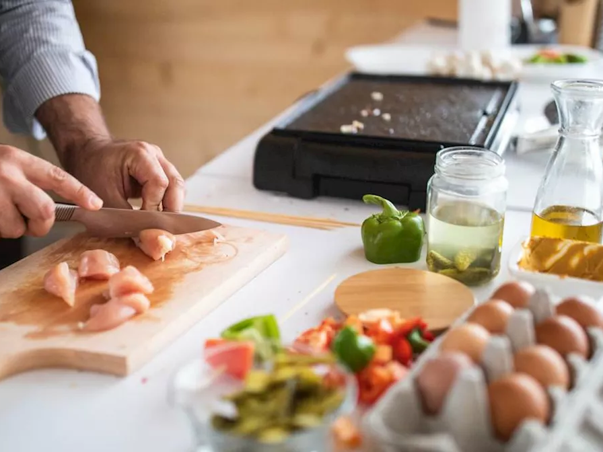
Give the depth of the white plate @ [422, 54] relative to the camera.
8.0 feet
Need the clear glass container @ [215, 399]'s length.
0.5 feet
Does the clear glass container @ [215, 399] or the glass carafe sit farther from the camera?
the glass carafe
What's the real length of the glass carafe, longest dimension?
0.6 feet
